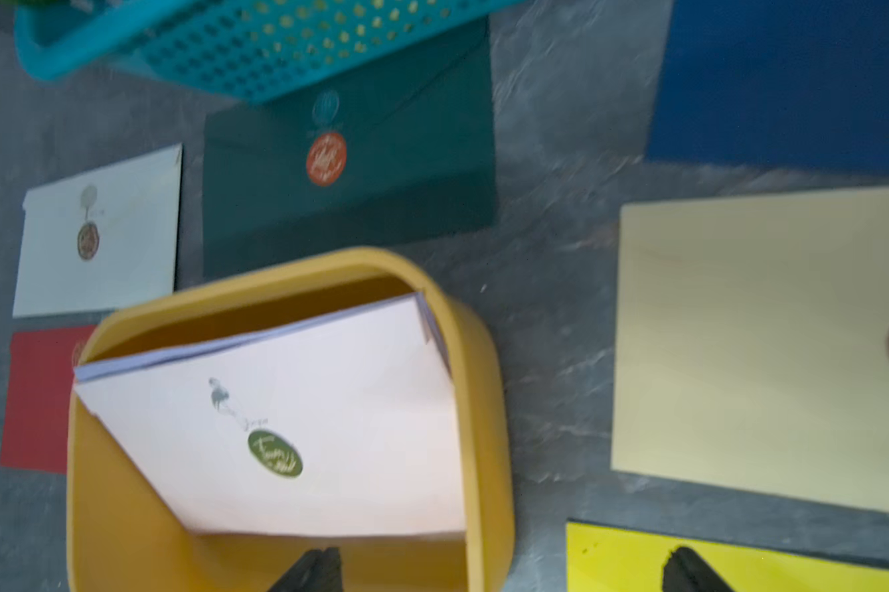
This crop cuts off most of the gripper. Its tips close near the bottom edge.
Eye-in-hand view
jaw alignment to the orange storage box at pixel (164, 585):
left: 19 centimeters and down: 15 centimeters
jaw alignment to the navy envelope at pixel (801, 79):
right: 12 centimeters and up: 9 centimeters
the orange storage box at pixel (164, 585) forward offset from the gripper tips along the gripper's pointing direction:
10 centimeters
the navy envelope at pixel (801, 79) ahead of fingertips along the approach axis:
14 centimeters
